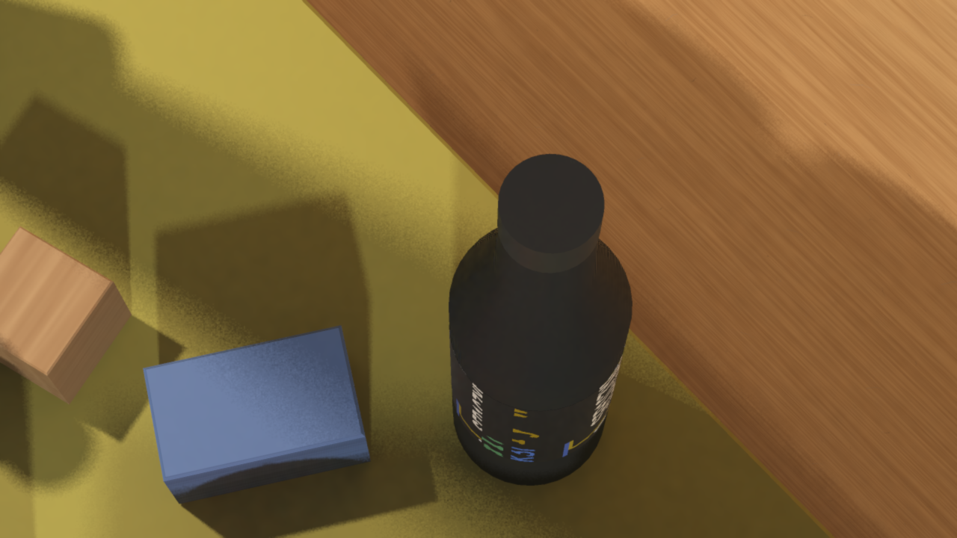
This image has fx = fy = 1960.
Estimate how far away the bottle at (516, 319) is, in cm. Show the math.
True size ≈ 5.8 cm
Opposite edges: (449, 319), (630, 319)
Size in the image = 630 − 449 = 181 px
Depth = focal length × true size / size in the image = 1960 × 5.8 / 181 = 62.8 cm
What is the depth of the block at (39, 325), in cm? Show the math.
True size ≈ 5.0 cm
Opposite edges: (13, 369), (79, 261)
Size in the image = √((79 − 13)² + (369 − 261)²) = 127 px
Depth = focal length × true size / size in the image = 1960 × 5.0 / 127 = 77.2 cm
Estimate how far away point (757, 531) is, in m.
0.753
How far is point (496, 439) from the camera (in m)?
0.702
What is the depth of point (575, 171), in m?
0.553
